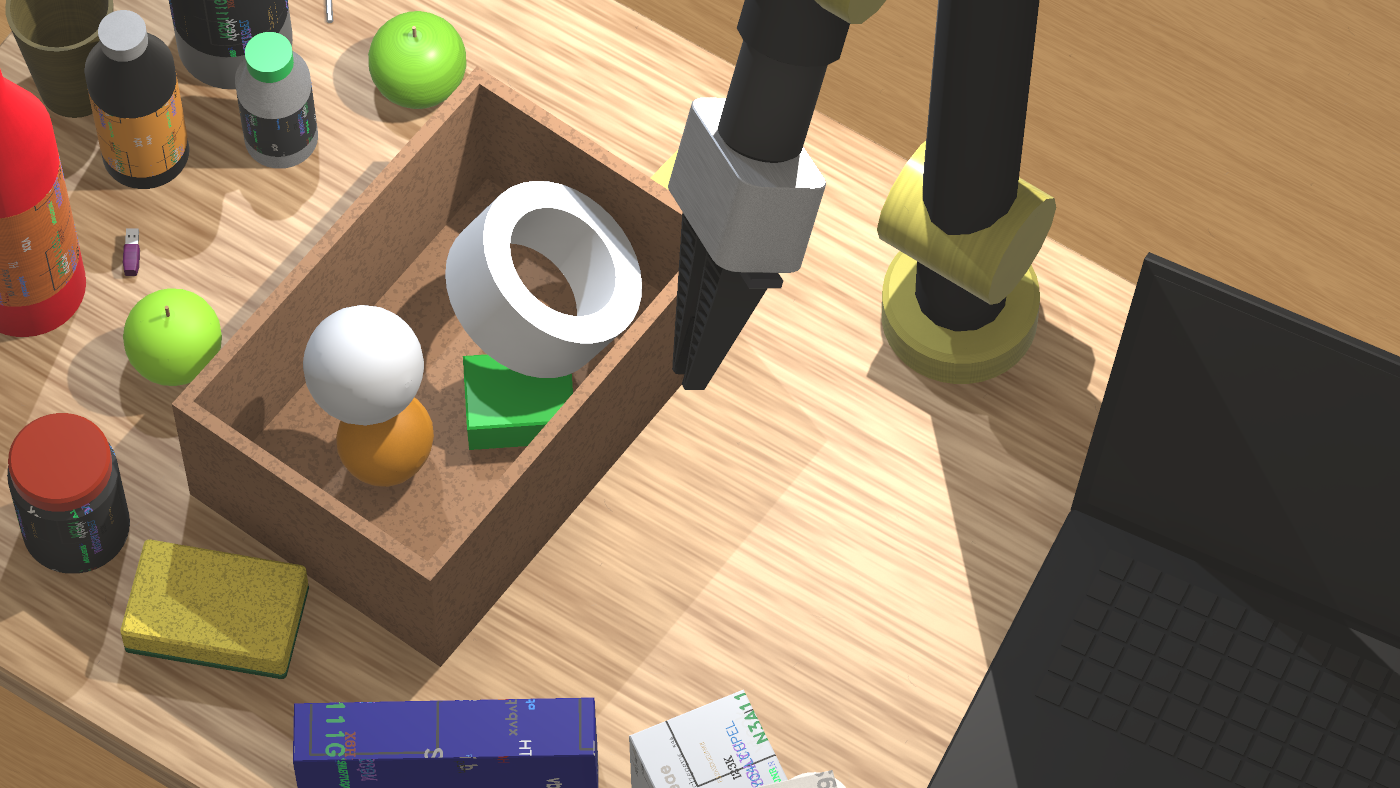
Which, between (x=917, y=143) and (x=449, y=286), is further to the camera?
(x=917, y=143)

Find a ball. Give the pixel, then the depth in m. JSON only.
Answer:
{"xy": [363, 365], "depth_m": 3.208}

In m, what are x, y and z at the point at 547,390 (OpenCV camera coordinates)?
(-0.095, -0.002, 3.309)

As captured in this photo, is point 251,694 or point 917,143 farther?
point 917,143

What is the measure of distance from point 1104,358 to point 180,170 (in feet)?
2.00

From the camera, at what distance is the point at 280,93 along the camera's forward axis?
3356 mm

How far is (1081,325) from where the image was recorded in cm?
336.6

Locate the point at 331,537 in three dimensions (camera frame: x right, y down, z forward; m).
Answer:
(-0.223, 0.087, 3.205)

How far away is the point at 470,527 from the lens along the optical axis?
10.390ft

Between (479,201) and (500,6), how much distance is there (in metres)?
0.15

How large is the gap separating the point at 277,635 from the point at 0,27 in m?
1.35

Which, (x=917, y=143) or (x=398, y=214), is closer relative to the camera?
(x=398, y=214)

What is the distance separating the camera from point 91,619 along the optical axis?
3.27m

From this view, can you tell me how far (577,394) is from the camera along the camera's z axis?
10.529 ft

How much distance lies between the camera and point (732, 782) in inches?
121.33

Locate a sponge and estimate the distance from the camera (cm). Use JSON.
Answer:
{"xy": [215, 609], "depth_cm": 324.5}

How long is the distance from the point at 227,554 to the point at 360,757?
0.648 feet

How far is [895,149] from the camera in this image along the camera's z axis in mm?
4401

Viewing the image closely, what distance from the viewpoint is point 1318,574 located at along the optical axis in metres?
3.24
